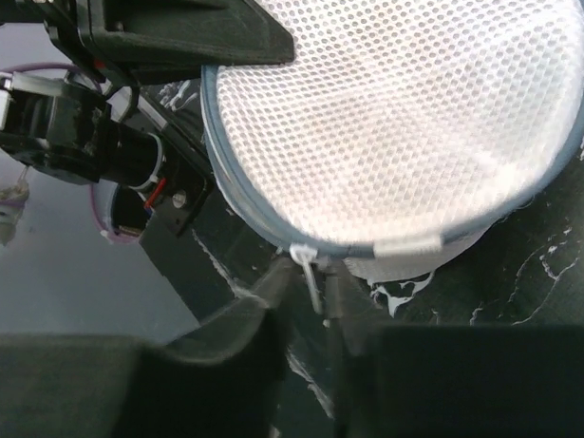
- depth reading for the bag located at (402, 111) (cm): 16.6
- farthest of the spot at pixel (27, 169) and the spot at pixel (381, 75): spot at pixel (27, 169)
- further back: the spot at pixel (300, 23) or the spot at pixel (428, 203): spot at pixel (300, 23)
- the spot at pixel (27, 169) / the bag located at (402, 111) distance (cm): 72.0
